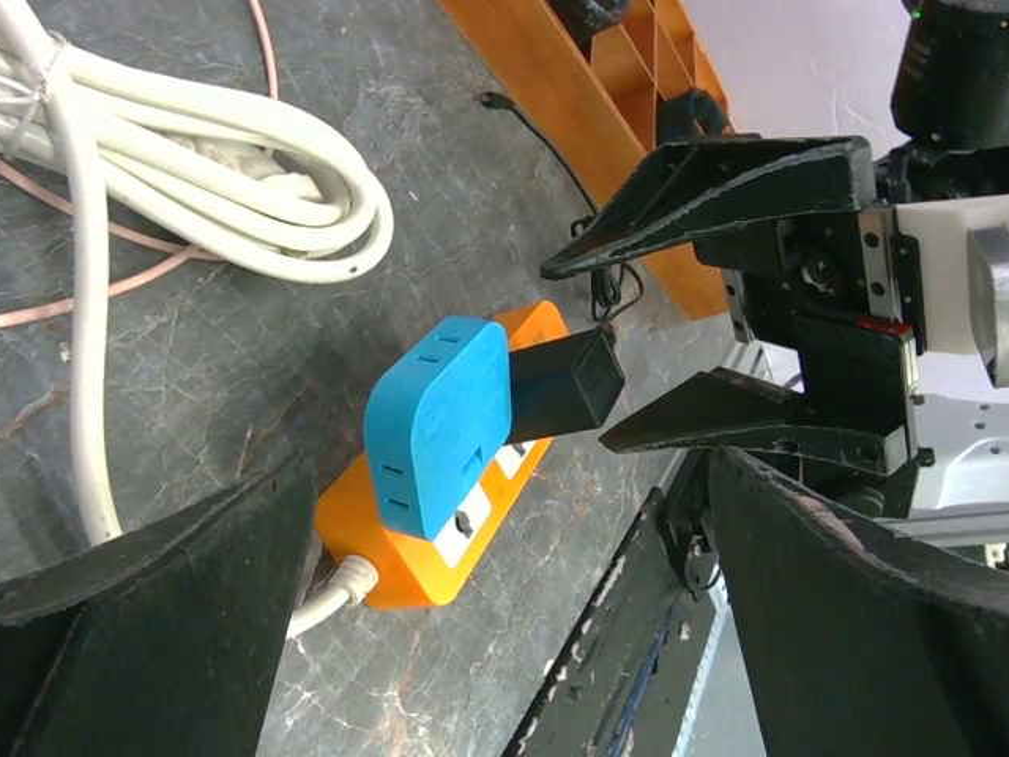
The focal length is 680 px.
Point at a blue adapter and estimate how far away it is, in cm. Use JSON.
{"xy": [440, 401], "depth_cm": 19.6}
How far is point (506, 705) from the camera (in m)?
0.290
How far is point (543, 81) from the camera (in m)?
0.392
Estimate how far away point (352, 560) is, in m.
0.223
